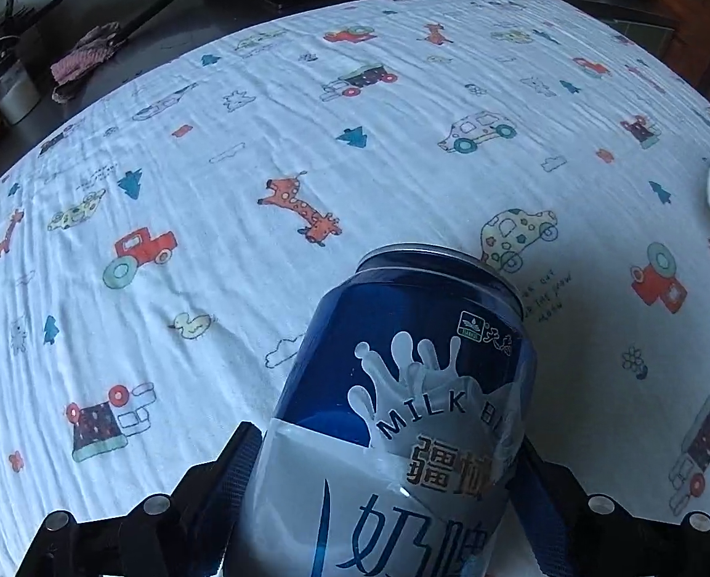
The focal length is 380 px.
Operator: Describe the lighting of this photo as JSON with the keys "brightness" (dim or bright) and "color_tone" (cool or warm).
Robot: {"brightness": "dim", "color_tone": "cool"}
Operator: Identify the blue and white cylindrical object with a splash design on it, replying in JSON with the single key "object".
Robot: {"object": "drink can"}
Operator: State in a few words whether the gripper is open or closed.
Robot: Partly open, with an object between its jaws
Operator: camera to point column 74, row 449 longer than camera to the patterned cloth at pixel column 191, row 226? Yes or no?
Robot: No.
